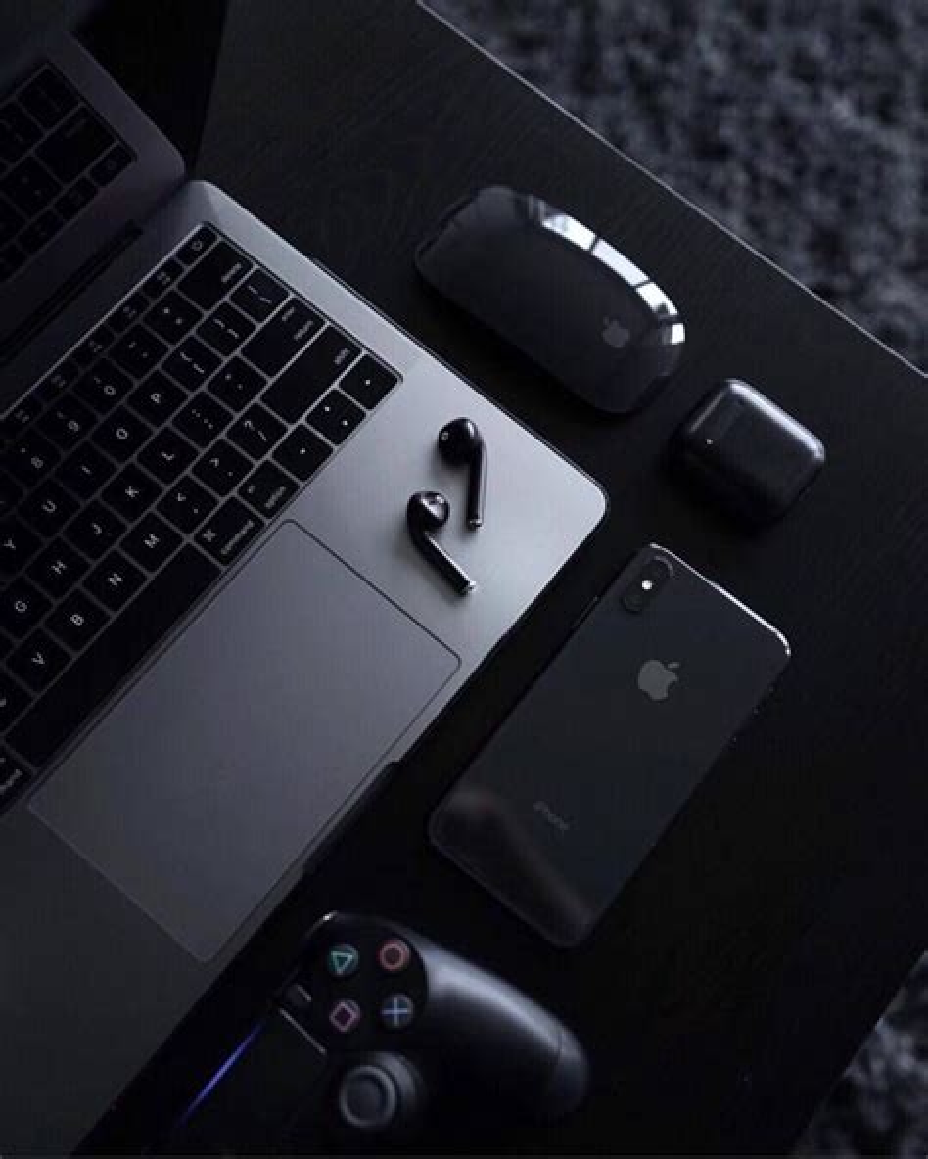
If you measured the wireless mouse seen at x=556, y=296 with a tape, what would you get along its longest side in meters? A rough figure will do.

About 0.11 m

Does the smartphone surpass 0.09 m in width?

No

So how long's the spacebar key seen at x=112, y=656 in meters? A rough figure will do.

About 0.10 m

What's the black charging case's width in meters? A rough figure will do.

About 0.04 m

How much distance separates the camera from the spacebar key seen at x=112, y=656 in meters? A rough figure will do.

About 0.81 m

